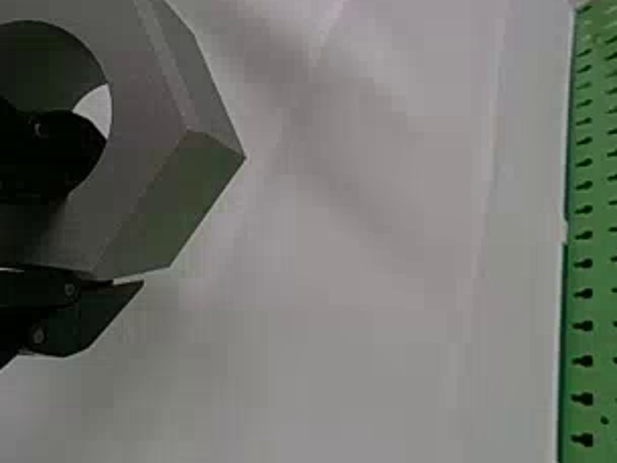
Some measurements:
- What is the depth separation between the point at (427, 390) and the point at (406, 59), the farther of the two? In inches, please. No need to be exact. Just the number.
= 4
- how much behind the point at (488, 260) is the point at (467, 47)
In inches, please. No need to be exact. Just the number.
= 4
- depth from camera for the point at (311, 417)
In inches, please. No need to be exact. Just the number.
= 13
- Seen from the camera, which is farther off, the point at (419, 226) or the point at (443, 35)?
= point at (443, 35)
